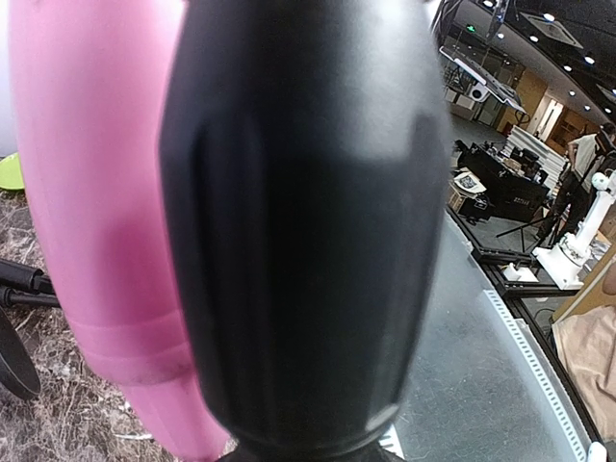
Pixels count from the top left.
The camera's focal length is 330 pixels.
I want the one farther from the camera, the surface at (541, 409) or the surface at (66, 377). the surface at (541, 409)
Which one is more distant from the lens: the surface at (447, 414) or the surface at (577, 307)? the surface at (577, 307)
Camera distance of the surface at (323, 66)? 0.04 metres
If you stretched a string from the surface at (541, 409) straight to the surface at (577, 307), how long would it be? 2.00 metres
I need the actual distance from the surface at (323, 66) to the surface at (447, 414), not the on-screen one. 0.46 metres
